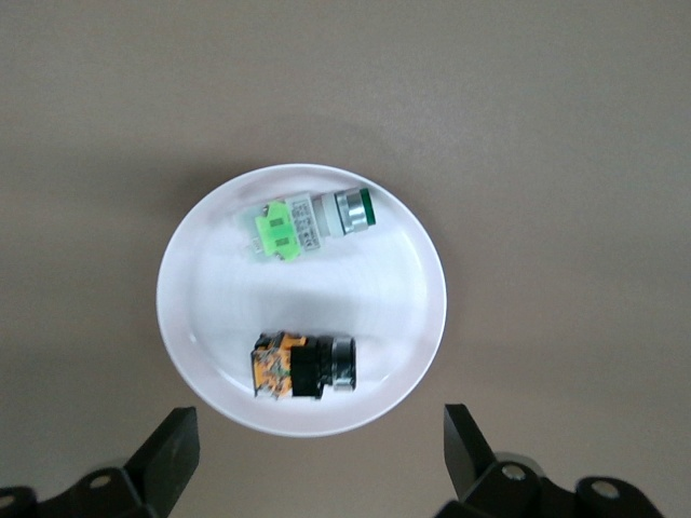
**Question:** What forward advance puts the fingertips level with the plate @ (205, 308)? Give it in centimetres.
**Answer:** Something like 12.1 cm.

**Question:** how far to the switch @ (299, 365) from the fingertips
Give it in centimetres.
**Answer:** Distance is 10.2 cm.

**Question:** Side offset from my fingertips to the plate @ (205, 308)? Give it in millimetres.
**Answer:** 84 mm left to line up with the plate @ (205, 308).

